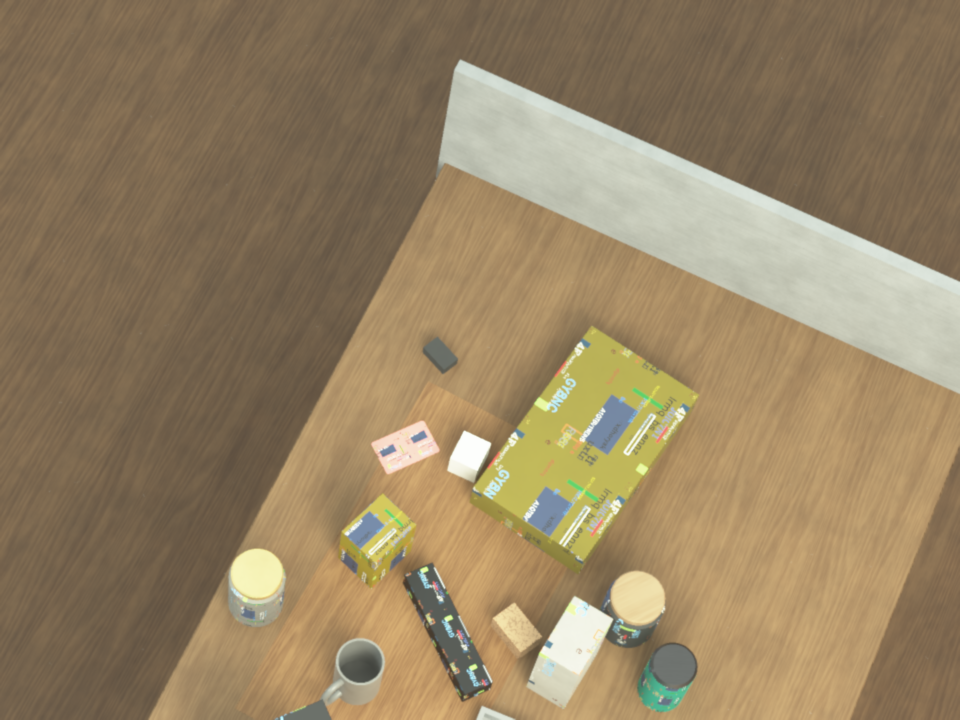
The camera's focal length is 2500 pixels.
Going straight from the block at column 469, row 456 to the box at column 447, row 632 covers 0.9 feet.
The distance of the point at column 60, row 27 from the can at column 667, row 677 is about 6.3 feet.
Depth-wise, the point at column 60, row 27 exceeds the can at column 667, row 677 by 4.1 feet.
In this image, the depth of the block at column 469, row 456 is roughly 11.8 feet.
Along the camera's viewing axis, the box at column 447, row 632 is 11.4 feet out.
